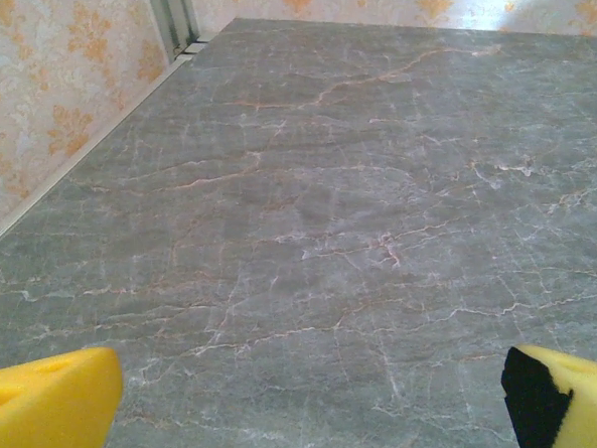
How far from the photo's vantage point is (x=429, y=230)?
0.718 ft

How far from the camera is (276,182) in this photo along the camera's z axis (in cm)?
25.6

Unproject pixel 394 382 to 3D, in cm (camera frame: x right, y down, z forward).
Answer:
(4.0, 6.6, 16.5)

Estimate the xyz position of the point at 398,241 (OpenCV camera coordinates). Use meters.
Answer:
(0.054, 0.009, 0.216)

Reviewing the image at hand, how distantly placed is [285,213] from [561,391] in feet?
0.581

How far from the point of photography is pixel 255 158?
27.5cm

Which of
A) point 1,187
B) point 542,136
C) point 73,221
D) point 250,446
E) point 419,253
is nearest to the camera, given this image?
point 250,446

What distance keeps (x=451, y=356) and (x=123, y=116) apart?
0.300 m

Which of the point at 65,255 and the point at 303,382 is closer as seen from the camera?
the point at 303,382

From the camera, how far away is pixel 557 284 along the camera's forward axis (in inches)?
7.46

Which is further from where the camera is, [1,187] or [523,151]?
[1,187]

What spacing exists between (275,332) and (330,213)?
0.080 meters

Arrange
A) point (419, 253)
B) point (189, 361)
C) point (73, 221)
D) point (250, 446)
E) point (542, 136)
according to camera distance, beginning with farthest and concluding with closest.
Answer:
point (542, 136) → point (73, 221) → point (419, 253) → point (189, 361) → point (250, 446)

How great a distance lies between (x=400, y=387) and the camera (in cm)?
16.3

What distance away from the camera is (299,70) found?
35.9 centimetres

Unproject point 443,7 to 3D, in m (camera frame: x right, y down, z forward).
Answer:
(0.145, -0.216, 0.389)

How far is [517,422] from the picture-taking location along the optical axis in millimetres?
87

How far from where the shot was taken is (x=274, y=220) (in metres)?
0.233

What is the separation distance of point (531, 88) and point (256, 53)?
248mm

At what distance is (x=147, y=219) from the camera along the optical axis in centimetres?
24.2

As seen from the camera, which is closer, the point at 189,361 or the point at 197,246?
the point at 189,361

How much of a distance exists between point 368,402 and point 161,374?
91 mm

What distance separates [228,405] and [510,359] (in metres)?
0.116
